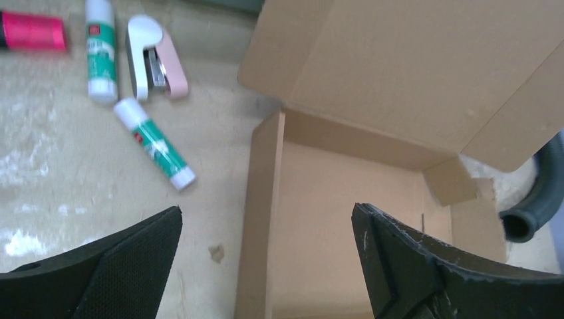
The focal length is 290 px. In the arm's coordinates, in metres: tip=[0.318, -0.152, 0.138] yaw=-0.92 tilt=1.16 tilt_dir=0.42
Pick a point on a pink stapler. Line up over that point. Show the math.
Pink stapler: pixel (155, 66)
Going straight down, the gripper lands at: (210, 220)
Offset right in the picture: about -0.060 m
Offset up in the picture: about 0.121 m
Picture right, in the arm's axes = (cos(yaw), sin(yaw)) = (cos(-0.92), sin(-0.92)) = (0.606, -0.796)
Picture up, in the arm's axes = (-sin(yaw), cos(yaw)) = (0.796, 0.606)
Move = offset right * picture right + offset up * picture up = -0.060 * (0.606, -0.796) + 0.121 * (0.796, 0.606) = (0.060, 0.121) m
Target = tip + move = (0.318, -0.152) + (0.060, 0.121) = (0.378, -0.031) m
Distance to move = sqrt(0.060^2 + 0.121^2) = 0.135 m
Lined up to begin with (within 0.02 m)? 0.135 >= 0.02, so no
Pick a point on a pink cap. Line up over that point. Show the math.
Pink cap: pixel (34, 32)
Going straight down, the gripper lands at: (210, 220)
Offset right in the picture: about -0.141 m
Offset up in the picture: about 0.125 m
Picture right, in the arm's axes = (cos(yaw), sin(yaw)) = (cos(-0.92), sin(-0.92)) = (0.606, -0.796)
Picture up, in the arm's axes = (-sin(yaw), cos(yaw)) = (0.796, 0.606)
Move = offset right * picture right + offset up * picture up = -0.141 * (0.606, -0.796) + 0.125 * (0.796, 0.606) = (0.014, 0.188) m
Target = tip + move = (0.318, -0.152) + (0.014, 0.188) = (0.332, 0.036) m
Distance to move = sqrt(0.014^2 + 0.188^2) = 0.189 m
Lined up to begin with (within 0.02 m)? 0.189 >= 0.02, so no
